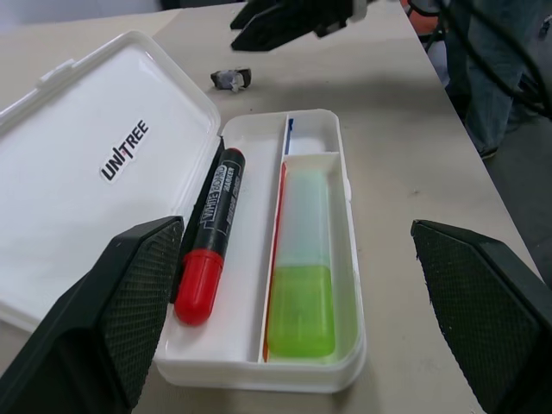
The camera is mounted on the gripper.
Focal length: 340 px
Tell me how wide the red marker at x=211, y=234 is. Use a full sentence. The red marker at x=211, y=234 measures 15 millimeters across.
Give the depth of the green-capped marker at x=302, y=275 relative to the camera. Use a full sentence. In this image, the depth of the green-capped marker at x=302, y=275 is roughly 149 millimeters.
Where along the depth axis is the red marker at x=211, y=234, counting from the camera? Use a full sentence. Relative to the camera, the red marker at x=211, y=234 sits at a depth of 164 millimeters.
